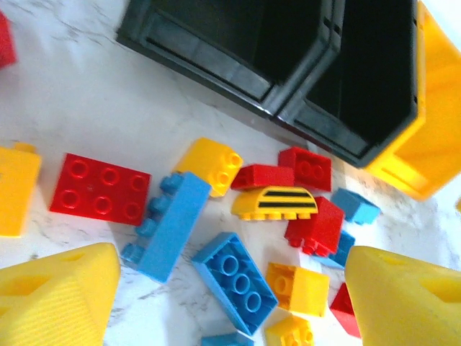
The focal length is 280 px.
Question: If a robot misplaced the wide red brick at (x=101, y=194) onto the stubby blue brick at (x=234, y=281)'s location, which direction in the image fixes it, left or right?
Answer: Left.

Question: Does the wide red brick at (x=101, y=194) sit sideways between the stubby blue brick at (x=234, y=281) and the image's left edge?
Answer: Yes.

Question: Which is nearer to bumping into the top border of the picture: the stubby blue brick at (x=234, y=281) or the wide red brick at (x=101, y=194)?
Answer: The wide red brick.

